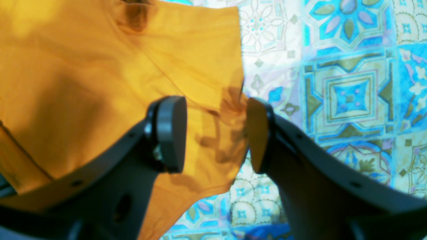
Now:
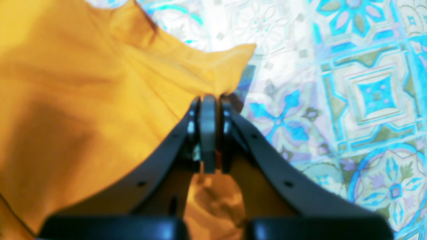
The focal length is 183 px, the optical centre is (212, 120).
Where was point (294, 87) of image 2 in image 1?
[278, 84]
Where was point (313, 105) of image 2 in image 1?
[292, 102]
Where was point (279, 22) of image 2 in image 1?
[273, 22]
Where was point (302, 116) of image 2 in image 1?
[281, 110]
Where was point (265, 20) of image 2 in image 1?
[261, 20]
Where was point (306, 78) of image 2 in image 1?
[290, 77]
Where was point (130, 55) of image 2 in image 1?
[141, 44]
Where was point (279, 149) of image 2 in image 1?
hidden
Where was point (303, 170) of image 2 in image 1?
hidden
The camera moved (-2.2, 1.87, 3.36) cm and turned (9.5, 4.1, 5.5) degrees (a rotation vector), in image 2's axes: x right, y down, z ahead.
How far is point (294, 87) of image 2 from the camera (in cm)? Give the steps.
Match in image 1: (278, 84)
Lens distortion: small
With the camera's turn undone = (278, 84) rotated by (-9.5, -4.1, -5.5) degrees = (260, 110)
Disparity in x = 260 - 294 = -34 px
Pixels from centre = 260 - 212 = 48 px
Depth = (focal length * move right - pixels from centre * move ahead) / disparity = (183 * (-2.2) - 48 * 3.36) / (-34) = (-402.6 - 161.28) / (-34) = -563.88 / (-34) = 16.6 cm
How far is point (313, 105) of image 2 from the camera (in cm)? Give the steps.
Match in image 1: (292, 102)
Lens distortion: small
With the camera's turn undone = (292, 102) rotated by (-9.5, -4.1, -5.5) degrees = (276, 126)
Disparity in x = 276 - 313 = -37 px
Pixels from centre = 276 - 212 = 64 px
Depth = (focal length * move right - pixels from centre * move ahead) / disparity = (183 * (-2.2) - 64 * 3.36) / (-37) = (-402.6 - 215.04) / (-37) = -617.64 / (-37) = 16.7 cm
